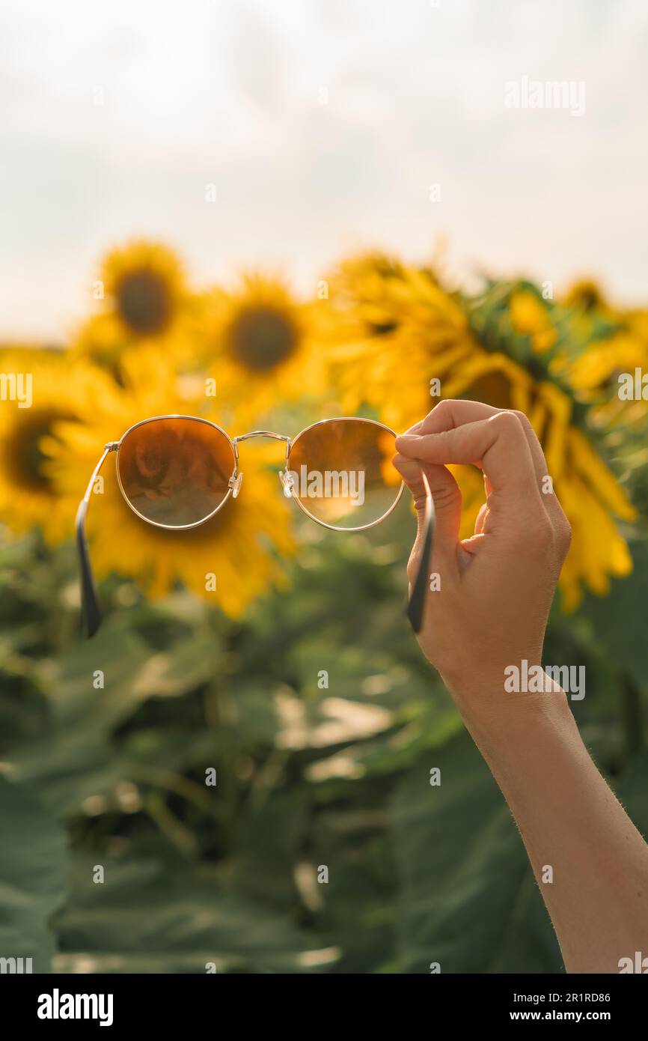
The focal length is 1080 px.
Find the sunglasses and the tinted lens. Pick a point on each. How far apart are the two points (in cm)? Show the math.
Sunglasses: pixel (213, 475), depth: about 51.8 cm
Tinted lens: pixel (175, 470), depth: about 51.4 cm
Offset in the image plane: about 1.8 cm
Depth offset = 51.8 - 51.4 = 0.4 cm
Distance = sqrt(offset in the image plane^2 + depth offset^2) = sqrt(1.8^2 + 0.4^2) = 1.8 cm
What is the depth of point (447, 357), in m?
0.566
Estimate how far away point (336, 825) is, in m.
0.731
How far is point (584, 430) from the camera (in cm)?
54.5
